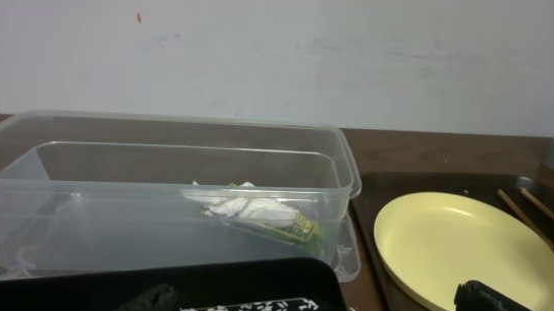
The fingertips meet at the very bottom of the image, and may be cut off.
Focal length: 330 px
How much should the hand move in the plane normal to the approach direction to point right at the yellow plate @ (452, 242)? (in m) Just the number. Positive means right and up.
(0.149, -0.144)
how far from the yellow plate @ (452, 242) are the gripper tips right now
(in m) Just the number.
0.306
